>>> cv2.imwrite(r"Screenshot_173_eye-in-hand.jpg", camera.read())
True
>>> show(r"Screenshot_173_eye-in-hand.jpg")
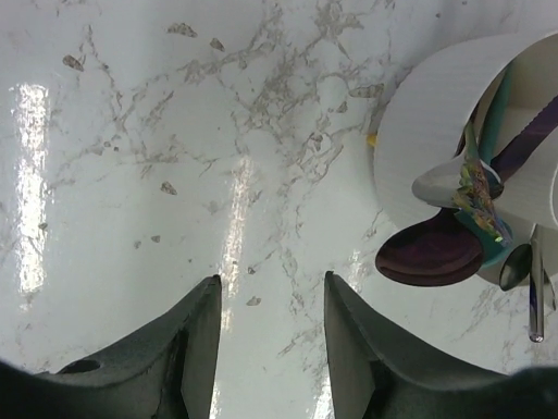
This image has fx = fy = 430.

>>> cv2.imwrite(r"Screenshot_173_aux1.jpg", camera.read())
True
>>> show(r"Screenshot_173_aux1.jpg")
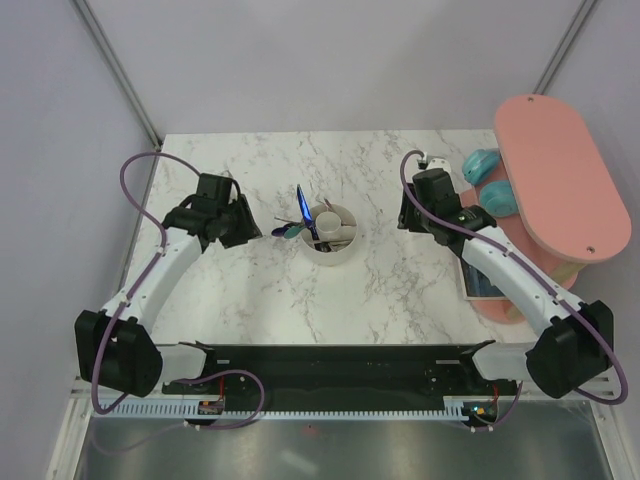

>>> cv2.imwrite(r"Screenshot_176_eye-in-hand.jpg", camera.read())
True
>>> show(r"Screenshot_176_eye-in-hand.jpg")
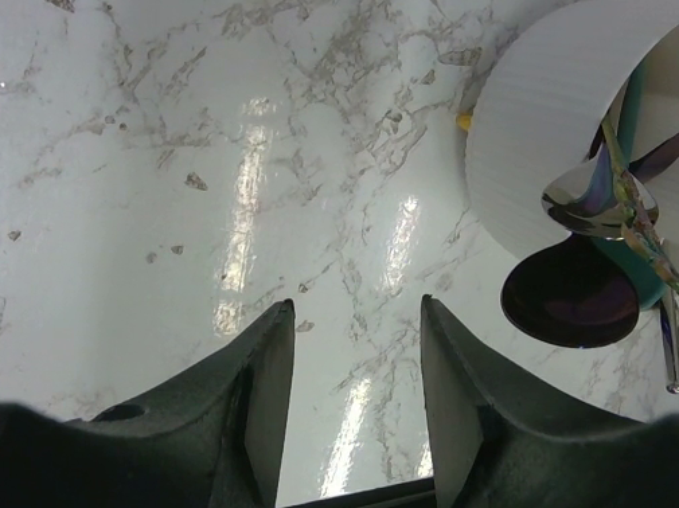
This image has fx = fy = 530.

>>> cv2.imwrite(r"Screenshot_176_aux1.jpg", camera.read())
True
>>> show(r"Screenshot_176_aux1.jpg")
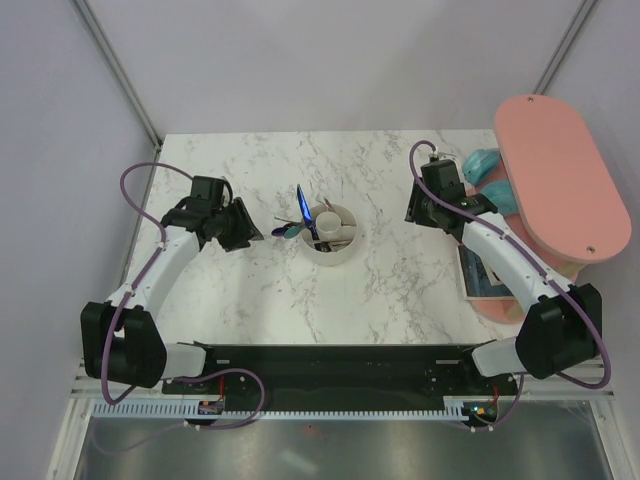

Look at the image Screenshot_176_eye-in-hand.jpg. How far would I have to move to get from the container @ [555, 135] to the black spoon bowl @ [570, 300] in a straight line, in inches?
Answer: roughly 3.5 inches
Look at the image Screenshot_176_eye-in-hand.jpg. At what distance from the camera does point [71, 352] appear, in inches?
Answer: roughly 9.8 inches
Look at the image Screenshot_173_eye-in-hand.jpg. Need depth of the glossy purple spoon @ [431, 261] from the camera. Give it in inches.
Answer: roughly 6.3 inches
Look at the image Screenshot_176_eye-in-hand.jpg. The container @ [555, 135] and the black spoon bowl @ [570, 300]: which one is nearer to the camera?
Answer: the black spoon bowl
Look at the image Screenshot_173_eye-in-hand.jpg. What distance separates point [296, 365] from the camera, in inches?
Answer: roughly 13.4 inches
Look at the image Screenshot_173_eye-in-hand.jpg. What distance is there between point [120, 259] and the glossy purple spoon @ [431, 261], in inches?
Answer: roughly 7.5 inches
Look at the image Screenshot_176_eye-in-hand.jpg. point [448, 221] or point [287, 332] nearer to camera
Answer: point [287, 332]
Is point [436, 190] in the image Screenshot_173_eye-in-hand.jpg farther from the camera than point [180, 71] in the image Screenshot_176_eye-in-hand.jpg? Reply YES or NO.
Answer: NO
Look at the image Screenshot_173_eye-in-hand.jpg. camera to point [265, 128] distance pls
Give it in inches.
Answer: roughly 10.9 inches
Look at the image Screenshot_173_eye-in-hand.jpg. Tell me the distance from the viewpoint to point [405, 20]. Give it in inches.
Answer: roughly 11.4 inches
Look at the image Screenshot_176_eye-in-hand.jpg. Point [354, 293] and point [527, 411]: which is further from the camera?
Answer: point [354, 293]
